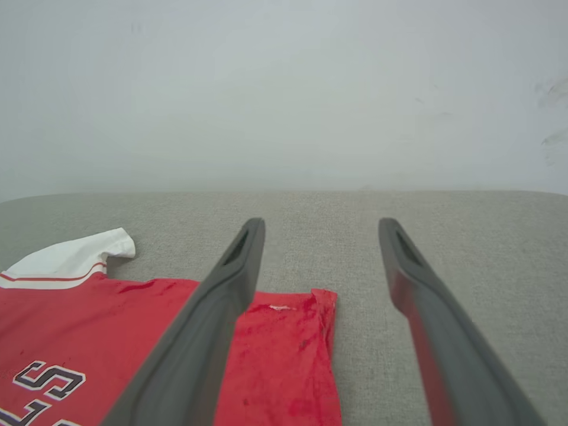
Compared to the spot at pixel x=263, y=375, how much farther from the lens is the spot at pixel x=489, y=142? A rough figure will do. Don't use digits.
Twenty-seven centimetres
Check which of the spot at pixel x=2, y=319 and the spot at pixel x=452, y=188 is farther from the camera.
The spot at pixel x=452, y=188
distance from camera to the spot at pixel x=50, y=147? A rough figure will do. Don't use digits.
Seventy-five centimetres
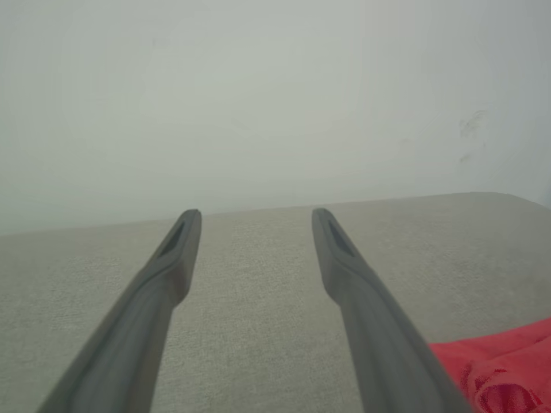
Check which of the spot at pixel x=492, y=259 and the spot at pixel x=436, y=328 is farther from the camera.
The spot at pixel x=492, y=259
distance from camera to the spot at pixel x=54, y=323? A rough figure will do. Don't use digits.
Twenty-five centimetres
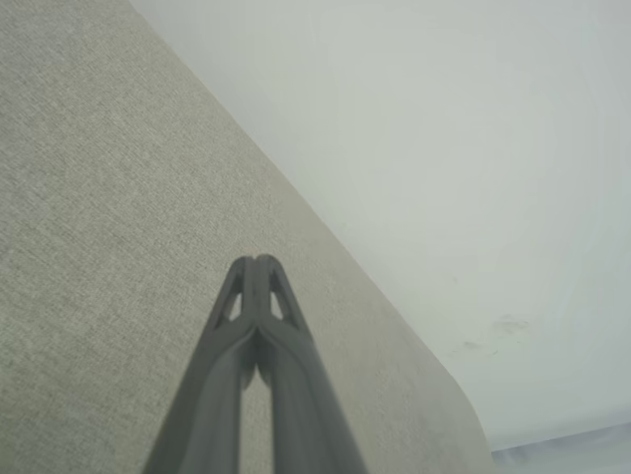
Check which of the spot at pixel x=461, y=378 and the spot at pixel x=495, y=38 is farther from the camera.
The spot at pixel x=461, y=378
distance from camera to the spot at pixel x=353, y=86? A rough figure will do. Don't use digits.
Fifty-eight centimetres
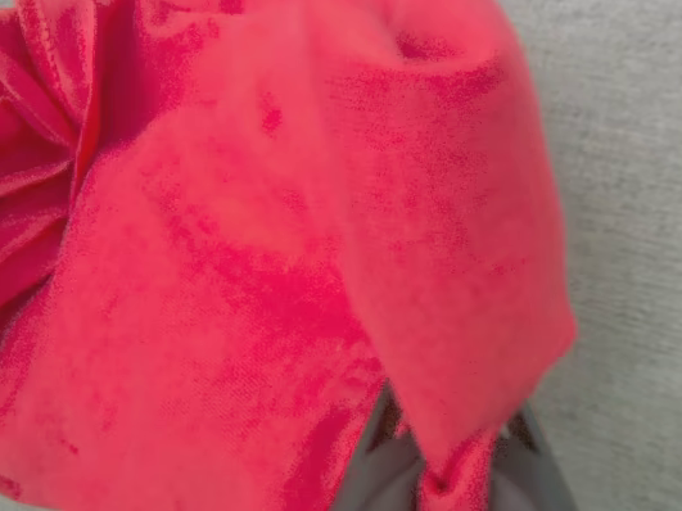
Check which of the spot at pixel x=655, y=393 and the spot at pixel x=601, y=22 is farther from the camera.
The spot at pixel x=601, y=22
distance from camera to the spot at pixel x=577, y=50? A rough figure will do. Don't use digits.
Fifteen centimetres
